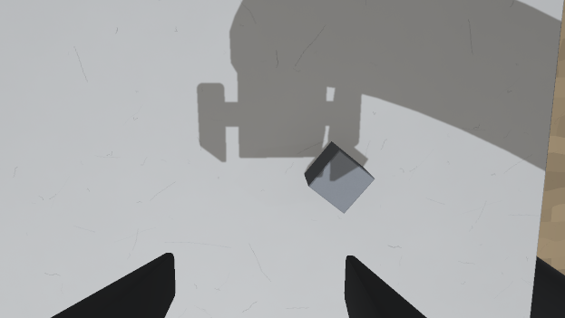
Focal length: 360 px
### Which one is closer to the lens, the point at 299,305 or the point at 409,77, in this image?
The point at 409,77.

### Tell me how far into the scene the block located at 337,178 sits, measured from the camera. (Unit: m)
~0.22 meters.

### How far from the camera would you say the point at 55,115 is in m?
~0.24 meters.

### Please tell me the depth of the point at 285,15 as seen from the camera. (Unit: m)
~0.23 meters.

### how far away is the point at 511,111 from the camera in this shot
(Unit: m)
~0.25 meters.

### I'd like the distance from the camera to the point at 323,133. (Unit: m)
~0.25 meters.

